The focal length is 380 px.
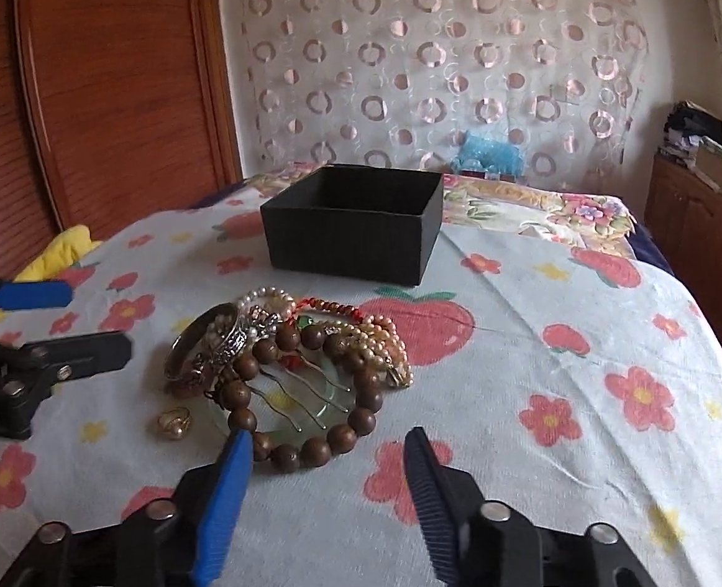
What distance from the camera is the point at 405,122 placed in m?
1.970

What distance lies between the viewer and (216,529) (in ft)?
0.220

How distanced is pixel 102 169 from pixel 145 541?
3.583 ft

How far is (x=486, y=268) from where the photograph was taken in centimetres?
30.9

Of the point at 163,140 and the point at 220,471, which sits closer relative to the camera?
the point at 220,471

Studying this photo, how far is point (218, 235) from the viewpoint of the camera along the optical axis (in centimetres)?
39.6

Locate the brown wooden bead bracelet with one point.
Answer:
[304,395]

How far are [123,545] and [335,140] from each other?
7.518ft

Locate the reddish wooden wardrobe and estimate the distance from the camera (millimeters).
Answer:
(105, 60), 737 millimeters

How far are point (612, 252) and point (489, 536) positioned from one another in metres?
1.166

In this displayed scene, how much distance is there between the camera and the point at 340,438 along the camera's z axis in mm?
162

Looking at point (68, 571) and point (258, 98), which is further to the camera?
point (258, 98)

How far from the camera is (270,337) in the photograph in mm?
200

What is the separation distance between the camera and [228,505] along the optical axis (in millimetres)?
79

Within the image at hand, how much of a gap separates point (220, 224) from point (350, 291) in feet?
0.732

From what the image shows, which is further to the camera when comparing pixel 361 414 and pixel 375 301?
pixel 375 301

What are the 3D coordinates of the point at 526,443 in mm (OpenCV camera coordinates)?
(83, 71, 165)

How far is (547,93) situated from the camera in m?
1.646

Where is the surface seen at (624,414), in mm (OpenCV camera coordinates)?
(154, 63, 173)
